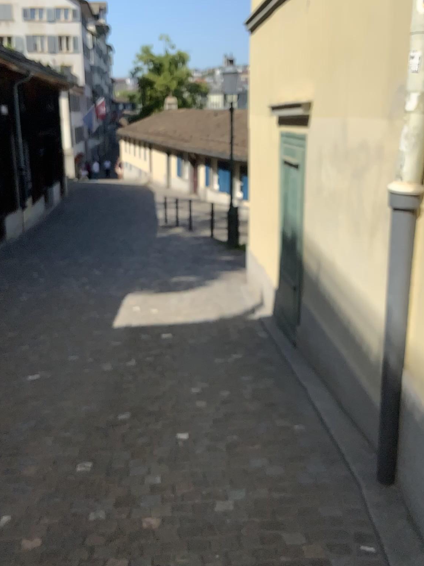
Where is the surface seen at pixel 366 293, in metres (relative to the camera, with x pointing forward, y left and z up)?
(3.30, -0.85, -0.06)

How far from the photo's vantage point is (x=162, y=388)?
14.9 ft

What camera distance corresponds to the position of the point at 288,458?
3.26 meters

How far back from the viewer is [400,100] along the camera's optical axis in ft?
9.09

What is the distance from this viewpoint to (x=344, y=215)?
12.3 ft

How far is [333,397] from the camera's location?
155 inches

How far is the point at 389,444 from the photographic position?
2.81 m

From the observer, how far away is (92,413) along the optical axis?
4076 millimetres

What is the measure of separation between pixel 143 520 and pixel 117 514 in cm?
13

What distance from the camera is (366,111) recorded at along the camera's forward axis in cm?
324

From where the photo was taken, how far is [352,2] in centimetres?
356

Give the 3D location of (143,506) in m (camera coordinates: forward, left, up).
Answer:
(2.82, 0.32, -1.04)

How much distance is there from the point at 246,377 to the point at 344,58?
2.42m

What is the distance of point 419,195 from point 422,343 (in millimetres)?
623

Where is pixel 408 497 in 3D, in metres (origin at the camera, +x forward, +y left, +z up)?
(2.53, -0.82, -0.89)

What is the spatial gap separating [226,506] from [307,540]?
445mm

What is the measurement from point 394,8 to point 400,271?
1261 millimetres
